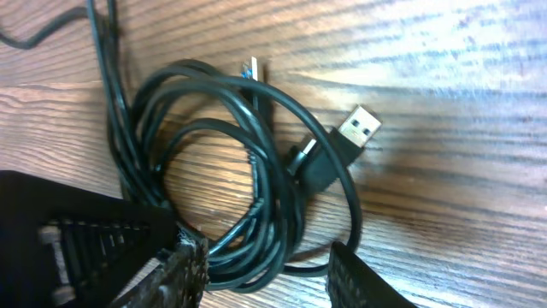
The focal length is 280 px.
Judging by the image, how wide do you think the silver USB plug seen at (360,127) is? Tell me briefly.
Somewhere near 0.012 m.
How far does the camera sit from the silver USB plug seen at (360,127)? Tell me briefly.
Roughly 0.115 m from the viewpoint.
